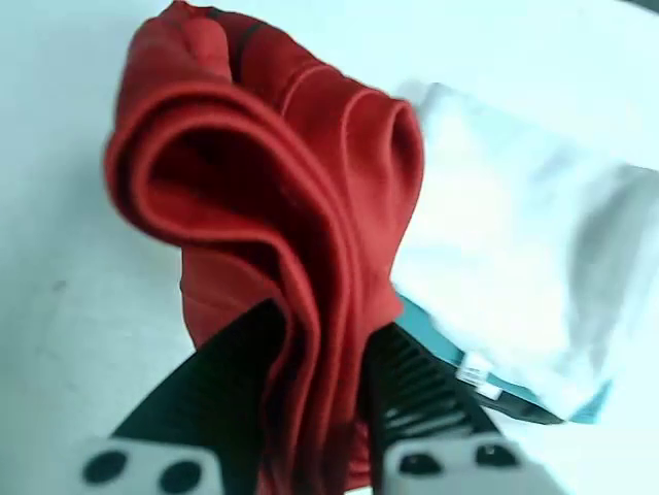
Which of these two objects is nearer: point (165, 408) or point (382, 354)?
point (165, 408)

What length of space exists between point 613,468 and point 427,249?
216 millimetres

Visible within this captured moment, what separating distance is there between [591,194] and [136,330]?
27.7 cm

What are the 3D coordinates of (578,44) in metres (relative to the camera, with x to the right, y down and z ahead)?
(0.167, -0.143, 0.327)

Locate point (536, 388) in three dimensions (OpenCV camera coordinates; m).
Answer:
(0.103, 0.073, 0.244)

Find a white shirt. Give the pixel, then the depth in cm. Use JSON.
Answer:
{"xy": [515, 259], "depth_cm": 25.5}

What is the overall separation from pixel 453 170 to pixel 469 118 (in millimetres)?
38

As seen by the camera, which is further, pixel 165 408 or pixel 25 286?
pixel 25 286

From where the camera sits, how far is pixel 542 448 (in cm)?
30.6

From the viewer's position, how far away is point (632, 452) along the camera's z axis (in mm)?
316

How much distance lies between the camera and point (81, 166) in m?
0.28

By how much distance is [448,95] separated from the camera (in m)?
0.28

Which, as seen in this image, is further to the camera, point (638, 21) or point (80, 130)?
point (638, 21)

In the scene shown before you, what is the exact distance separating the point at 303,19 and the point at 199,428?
0.28 meters

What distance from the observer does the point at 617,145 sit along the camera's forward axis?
32.7 centimetres

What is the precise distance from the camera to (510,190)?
0.27 meters

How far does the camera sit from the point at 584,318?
0.833 ft

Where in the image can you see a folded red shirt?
(279, 228)

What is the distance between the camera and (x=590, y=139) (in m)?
0.32
